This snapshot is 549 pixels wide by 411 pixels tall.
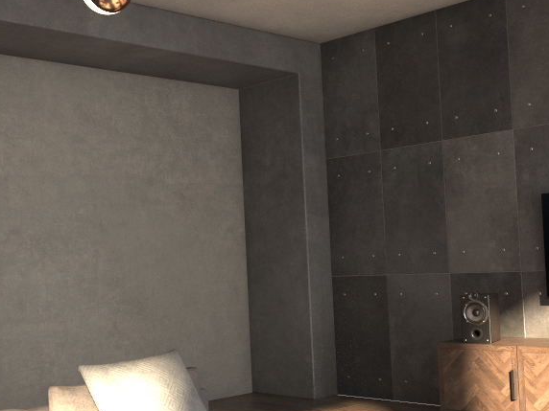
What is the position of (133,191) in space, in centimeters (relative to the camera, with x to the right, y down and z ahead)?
(-114, -12, 681)

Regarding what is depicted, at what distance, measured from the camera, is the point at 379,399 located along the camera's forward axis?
6.94m

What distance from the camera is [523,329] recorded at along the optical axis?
6.12m

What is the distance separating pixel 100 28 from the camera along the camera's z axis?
19.0 feet

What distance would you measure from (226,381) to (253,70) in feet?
8.84

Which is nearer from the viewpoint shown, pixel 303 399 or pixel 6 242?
pixel 6 242

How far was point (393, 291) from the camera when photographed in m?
6.89

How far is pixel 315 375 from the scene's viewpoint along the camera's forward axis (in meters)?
7.10

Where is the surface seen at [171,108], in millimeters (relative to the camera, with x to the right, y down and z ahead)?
(-876, -820, 7170)

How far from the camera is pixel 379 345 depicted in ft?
22.9

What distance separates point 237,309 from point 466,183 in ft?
7.68

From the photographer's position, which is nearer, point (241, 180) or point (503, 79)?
point (503, 79)

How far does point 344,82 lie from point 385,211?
1178mm

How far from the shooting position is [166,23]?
246 inches

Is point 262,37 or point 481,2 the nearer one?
point 481,2

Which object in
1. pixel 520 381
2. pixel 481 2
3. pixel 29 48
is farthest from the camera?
pixel 481 2

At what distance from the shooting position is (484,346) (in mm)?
5737

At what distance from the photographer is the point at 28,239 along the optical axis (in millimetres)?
6087

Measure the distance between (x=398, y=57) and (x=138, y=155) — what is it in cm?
224

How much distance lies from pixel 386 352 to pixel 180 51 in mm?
2908

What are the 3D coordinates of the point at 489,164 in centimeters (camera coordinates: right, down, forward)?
(157, -30, 632)

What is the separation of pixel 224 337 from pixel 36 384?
6.14 feet

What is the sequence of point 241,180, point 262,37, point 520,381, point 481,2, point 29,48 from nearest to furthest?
1. point 520,381
2. point 29,48
3. point 481,2
4. point 262,37
5. point 241,180
